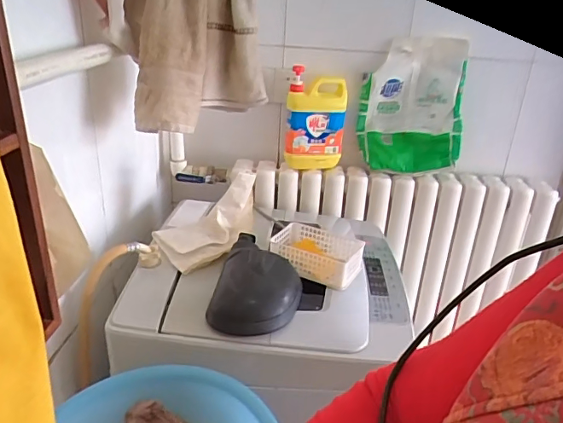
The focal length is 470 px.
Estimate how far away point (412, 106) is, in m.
1.108
